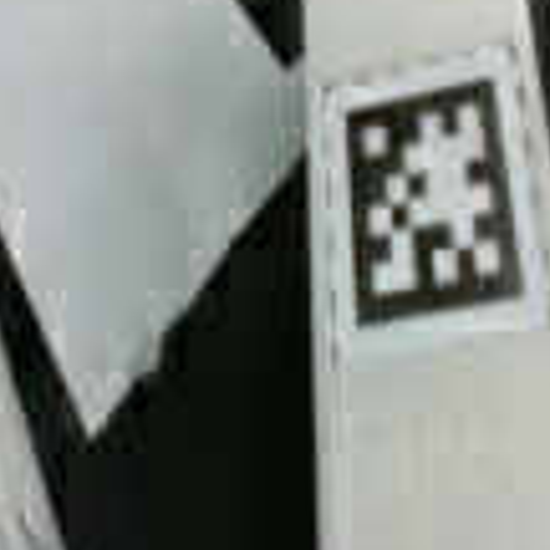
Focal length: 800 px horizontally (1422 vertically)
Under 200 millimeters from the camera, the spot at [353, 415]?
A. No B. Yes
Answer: B.
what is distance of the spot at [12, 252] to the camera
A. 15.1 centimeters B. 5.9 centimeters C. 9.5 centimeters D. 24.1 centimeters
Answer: A.
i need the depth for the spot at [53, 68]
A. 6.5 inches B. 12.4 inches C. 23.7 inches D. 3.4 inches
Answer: A.
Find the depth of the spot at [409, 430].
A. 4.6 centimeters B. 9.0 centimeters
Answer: B.
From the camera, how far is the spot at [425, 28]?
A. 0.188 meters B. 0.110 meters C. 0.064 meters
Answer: B.
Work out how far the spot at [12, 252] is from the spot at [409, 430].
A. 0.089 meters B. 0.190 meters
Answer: A.
